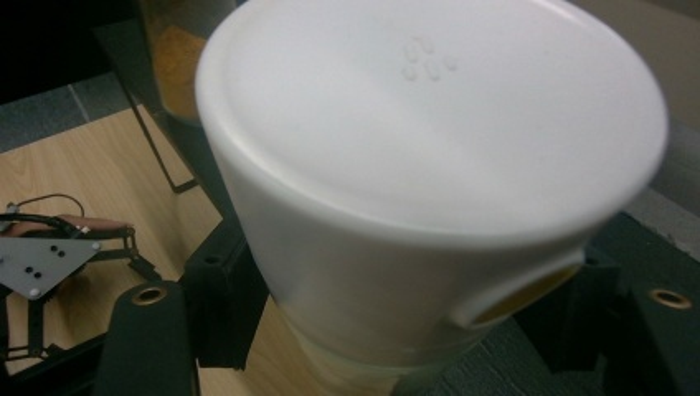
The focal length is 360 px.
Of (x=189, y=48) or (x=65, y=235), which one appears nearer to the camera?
(x=189, y=48)

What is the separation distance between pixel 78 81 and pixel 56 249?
155.2 cm

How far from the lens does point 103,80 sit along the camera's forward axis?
147.8cm

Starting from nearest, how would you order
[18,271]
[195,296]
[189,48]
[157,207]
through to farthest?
[195,296] < [189,48] < [18,271] < [157,207]

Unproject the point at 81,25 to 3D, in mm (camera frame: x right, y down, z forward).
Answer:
(-1008, -649, 1340)

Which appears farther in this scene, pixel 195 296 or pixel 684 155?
pixel 684 155

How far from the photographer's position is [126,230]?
1.173ft

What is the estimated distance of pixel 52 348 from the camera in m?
0.33

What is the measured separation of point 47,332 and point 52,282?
0.391 feet

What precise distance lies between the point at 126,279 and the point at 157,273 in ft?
0.14

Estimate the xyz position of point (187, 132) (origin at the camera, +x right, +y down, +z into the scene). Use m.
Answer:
(-0.110, -0.044, 0.242)

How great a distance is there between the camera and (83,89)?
1435 millimetres

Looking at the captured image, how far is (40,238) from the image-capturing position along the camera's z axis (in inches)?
11.42

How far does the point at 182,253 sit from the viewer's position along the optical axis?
406mm

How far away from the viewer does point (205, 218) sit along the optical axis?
0.44m

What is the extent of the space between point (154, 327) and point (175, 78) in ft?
0.65

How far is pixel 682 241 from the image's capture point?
127.2 cm

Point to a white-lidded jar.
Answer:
[413,180]
